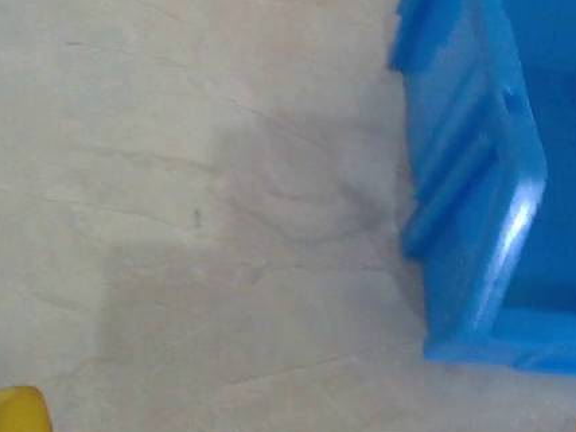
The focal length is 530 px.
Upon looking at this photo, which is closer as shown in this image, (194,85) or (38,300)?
(38,300)

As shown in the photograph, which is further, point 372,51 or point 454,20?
point 372,51

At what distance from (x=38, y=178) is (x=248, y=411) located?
0.493 feet

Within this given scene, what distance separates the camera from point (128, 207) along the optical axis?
0.854 feet

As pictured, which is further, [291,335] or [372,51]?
[372,51]

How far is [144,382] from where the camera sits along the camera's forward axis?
220mm

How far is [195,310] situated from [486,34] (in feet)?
0.55

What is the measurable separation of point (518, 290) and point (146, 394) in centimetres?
18.7

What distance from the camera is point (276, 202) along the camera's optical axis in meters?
0.28

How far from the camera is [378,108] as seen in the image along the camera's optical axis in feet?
1.05

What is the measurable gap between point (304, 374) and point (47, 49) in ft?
0.76

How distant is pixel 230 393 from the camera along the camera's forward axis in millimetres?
223

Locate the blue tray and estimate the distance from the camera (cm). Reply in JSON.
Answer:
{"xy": [478, 229], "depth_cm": 19.4}

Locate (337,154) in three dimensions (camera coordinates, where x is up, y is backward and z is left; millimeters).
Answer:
(35, -298, -28)

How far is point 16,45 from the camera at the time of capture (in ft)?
0.99

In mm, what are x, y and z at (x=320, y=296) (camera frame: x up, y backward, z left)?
(-38, -252, -16)

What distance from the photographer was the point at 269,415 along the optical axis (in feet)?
0.72

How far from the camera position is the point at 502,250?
6.84 inches
